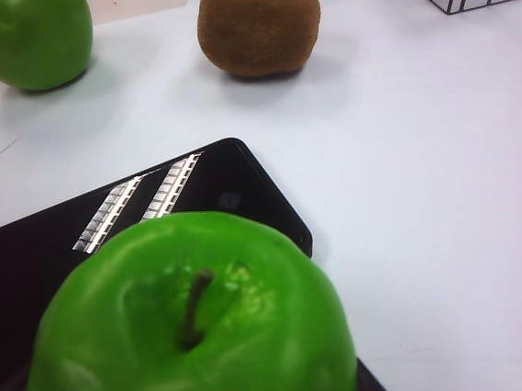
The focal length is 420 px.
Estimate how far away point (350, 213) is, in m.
0.182
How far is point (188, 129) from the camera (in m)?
0.235
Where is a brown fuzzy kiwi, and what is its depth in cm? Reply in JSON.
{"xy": [258, 29], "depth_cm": 22.3}
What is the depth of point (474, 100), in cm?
21.7
